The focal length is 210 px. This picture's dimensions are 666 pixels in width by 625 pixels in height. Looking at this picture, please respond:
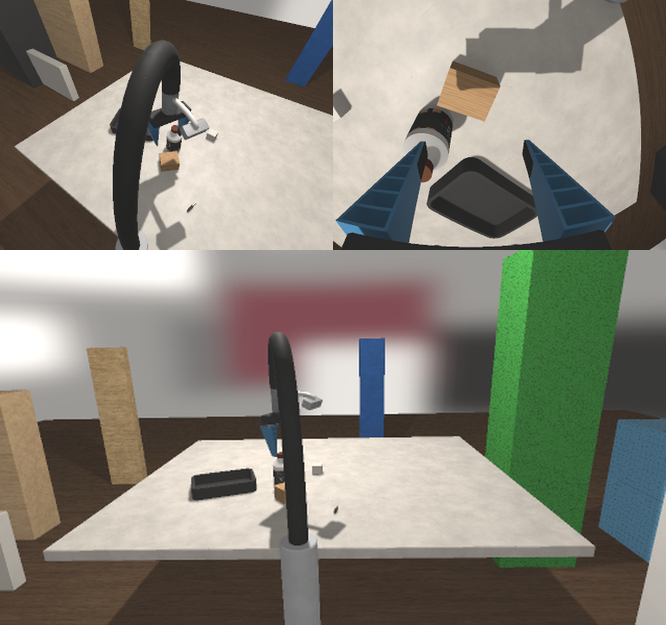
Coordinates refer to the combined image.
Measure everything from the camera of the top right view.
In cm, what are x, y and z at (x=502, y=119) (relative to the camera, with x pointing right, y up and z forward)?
(0.5, 1.0, 33.8)

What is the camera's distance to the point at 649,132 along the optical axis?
1288 mm

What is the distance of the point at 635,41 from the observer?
3.107ft

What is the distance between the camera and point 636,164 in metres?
0.45

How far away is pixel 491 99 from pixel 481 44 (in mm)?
81

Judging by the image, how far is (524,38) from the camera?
28.0cm

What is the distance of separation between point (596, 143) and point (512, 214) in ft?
0.79

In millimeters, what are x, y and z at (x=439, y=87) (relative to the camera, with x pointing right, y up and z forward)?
(-90, 56, 299)

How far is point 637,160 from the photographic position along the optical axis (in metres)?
0.45

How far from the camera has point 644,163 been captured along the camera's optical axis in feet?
4.74

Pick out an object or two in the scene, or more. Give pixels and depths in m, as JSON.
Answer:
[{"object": "tray", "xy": [481, 199], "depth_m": 0.422}, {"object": "bottle", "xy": [434, 135], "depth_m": 0.241}, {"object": "block", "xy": [469, 91], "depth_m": 0.262}, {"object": "cube", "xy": [334, 109], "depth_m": 0.254}]

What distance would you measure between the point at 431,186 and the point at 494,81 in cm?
25.1

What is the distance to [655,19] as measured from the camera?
2.938 ft

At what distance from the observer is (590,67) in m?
0.31
